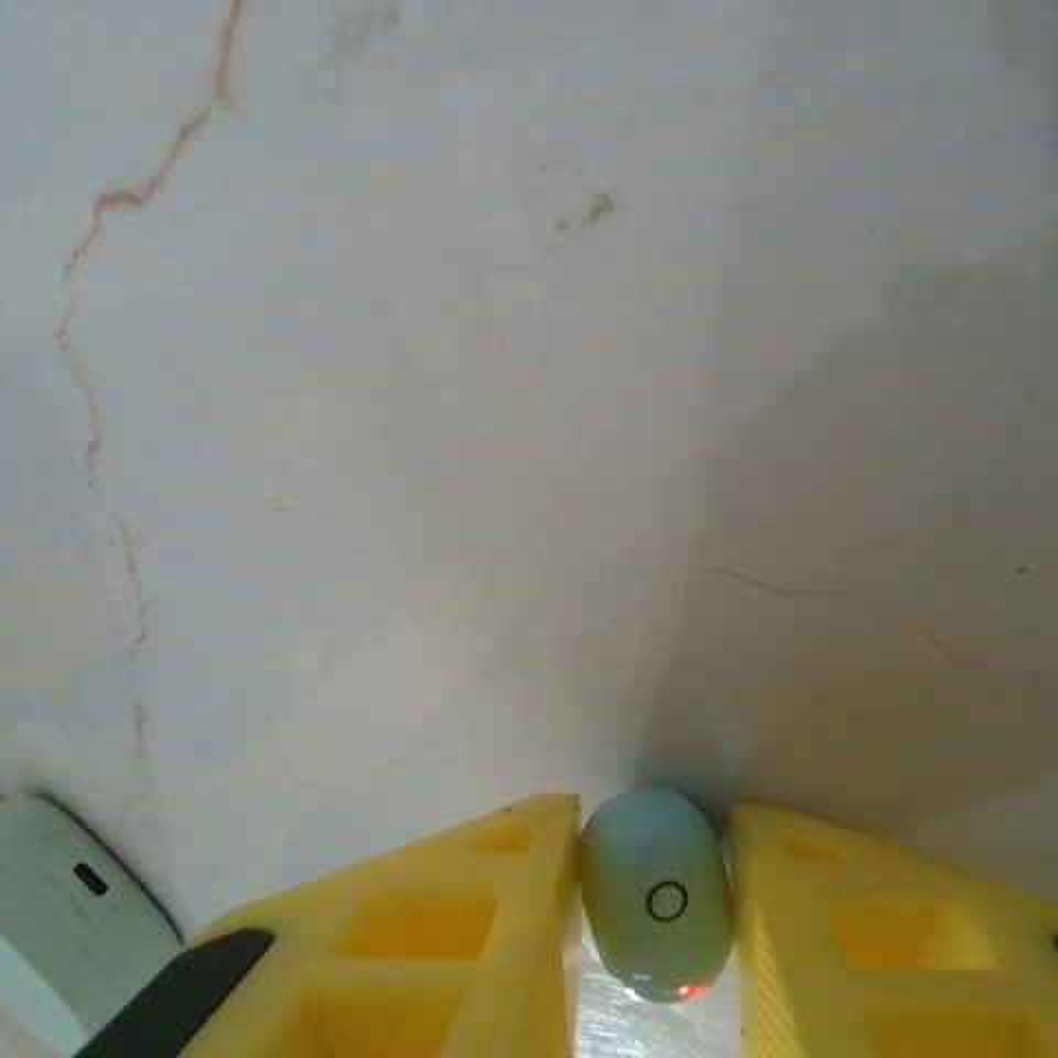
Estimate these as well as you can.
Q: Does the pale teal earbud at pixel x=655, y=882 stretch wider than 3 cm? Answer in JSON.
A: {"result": false}
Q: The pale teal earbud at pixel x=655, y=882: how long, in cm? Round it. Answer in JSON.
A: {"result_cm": 2}
